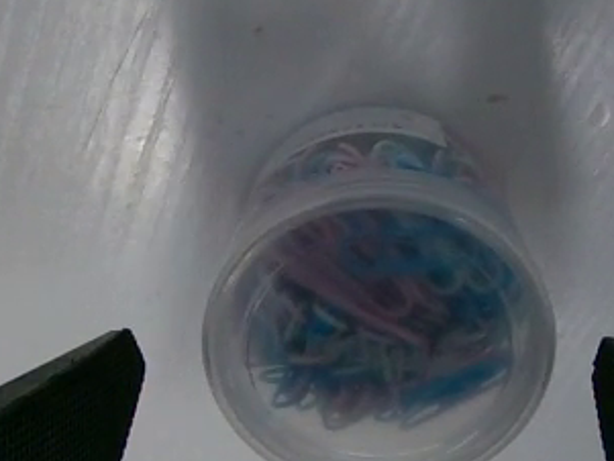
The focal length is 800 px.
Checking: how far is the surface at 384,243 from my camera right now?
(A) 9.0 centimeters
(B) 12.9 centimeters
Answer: (B)
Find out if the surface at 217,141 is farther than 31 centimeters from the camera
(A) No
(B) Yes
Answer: (A)
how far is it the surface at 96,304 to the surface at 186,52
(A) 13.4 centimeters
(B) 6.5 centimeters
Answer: (B)
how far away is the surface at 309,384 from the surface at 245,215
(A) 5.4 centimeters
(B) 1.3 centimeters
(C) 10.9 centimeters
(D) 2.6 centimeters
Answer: (A)
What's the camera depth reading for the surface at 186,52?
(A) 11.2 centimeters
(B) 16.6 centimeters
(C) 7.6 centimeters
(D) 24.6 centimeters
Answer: (B)
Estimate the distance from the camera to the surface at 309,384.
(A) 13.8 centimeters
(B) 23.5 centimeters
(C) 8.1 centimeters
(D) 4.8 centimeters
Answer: (A)
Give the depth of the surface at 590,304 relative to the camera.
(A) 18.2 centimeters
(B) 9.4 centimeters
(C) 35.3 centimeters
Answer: (A)
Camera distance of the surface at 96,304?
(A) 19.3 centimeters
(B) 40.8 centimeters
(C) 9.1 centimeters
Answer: (A)
